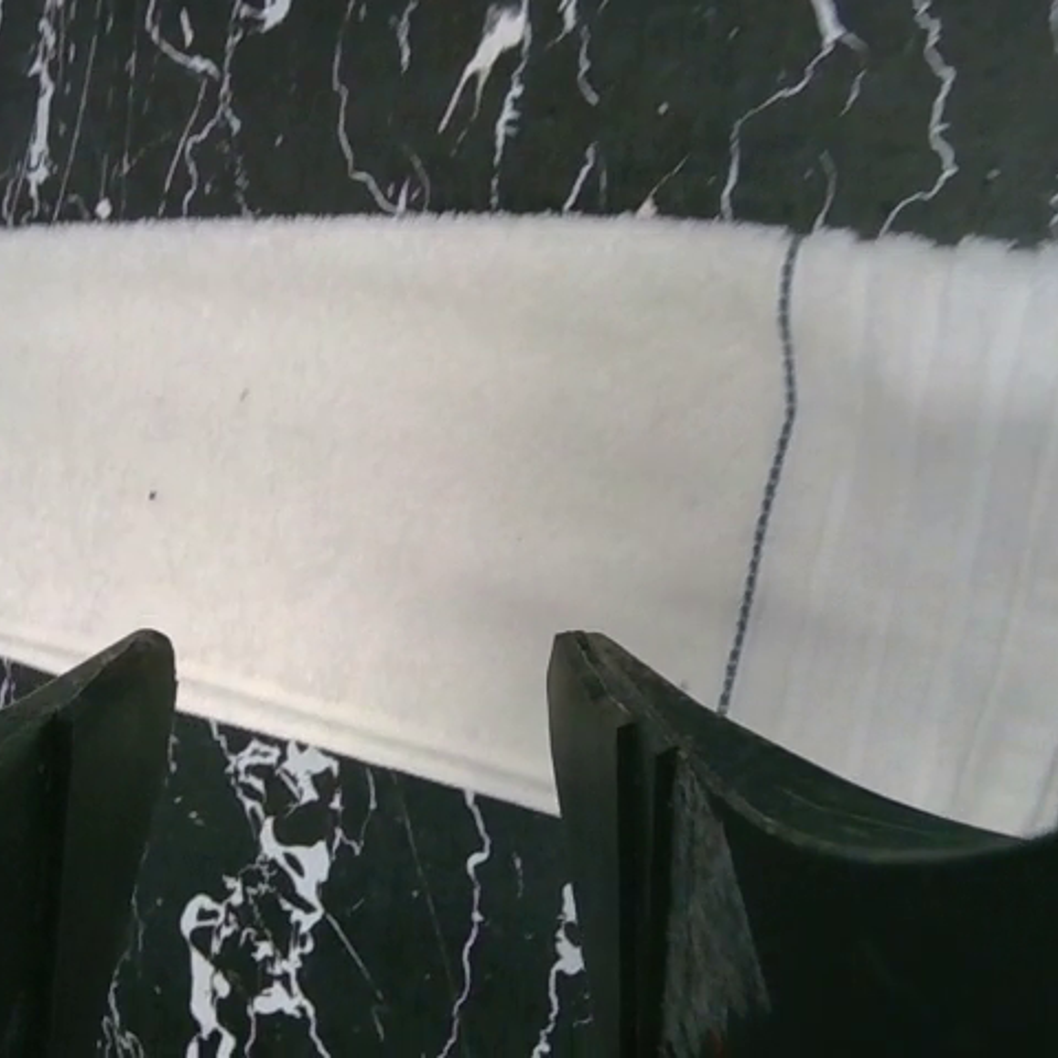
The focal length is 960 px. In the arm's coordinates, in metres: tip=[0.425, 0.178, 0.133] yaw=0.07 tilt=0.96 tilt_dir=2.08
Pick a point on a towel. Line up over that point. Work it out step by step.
Towel: at (353, 446)
Going straight down, the gripper lands at: (601, 586)
Gap right in the picture ≈ -0.076 m
Gap up in the picture ≈ 0.038 m
Picture right, in the arm's axes = (cos(yaw), sin(yaw)) = (cos(0.07), sin(0.07)) = (0.998, 0.070)
Picture up, in the arm's axes = (-sin(yaw), cos(yaw)) = (-0.070, 0.998)
Move = gap right × picture right + gap up × picture up = -0.076 × (0.998, 0.070) + 0.038 × (-0.070, 0.998) = (-0.079, 0.033) m
Target = tip + move = (0.425, 0.178) + (-0.079, 0.033) = (0.346, 0.211) m
Distance to move = √((-0.079)² + 0.033²) = 0.086 m
Lined up before the move (within 0.02 m)? 0.086 ≥ 0.02, so no
